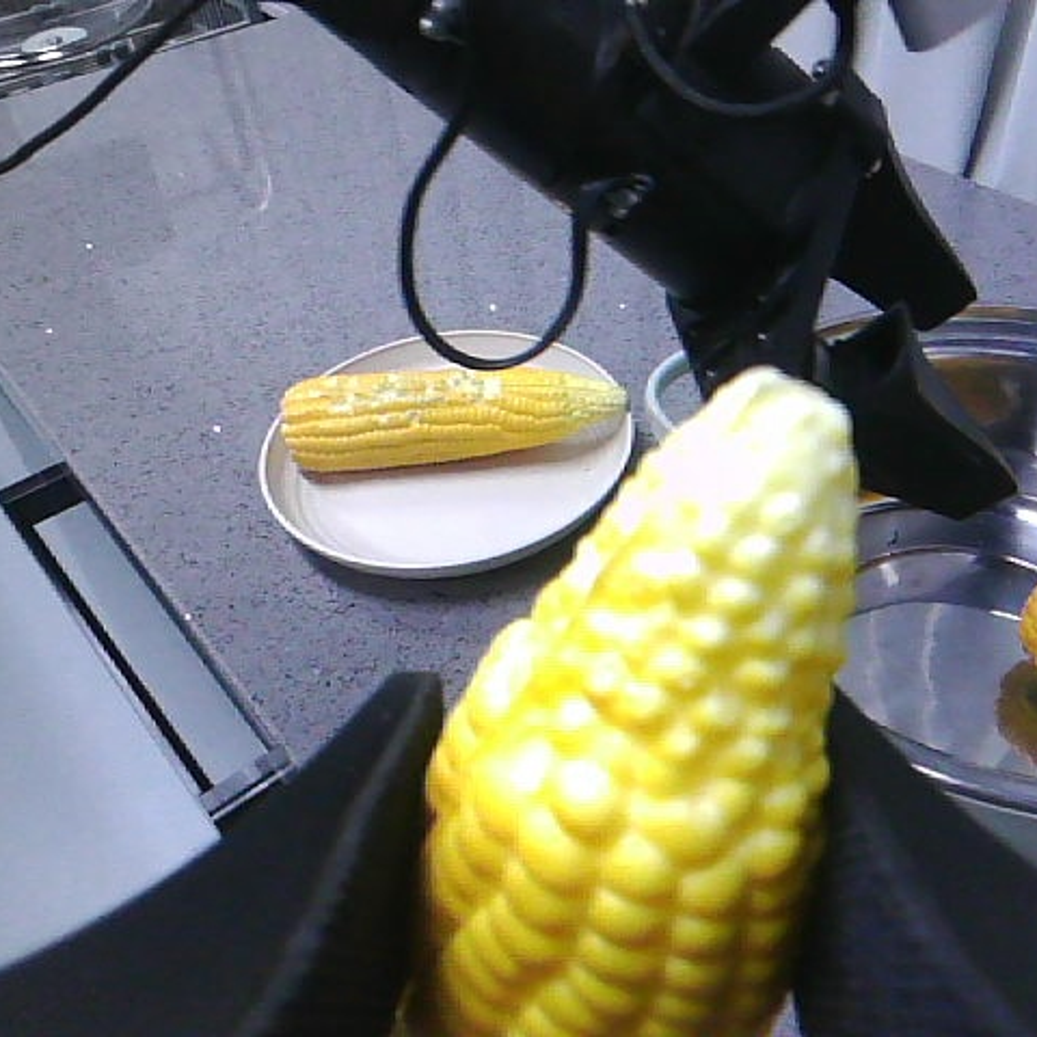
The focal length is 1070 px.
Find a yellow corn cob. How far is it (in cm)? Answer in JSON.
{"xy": [629, 772], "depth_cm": 8.3}
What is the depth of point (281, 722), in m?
0.455
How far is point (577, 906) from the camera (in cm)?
8.2
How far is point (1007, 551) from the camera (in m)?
0.453
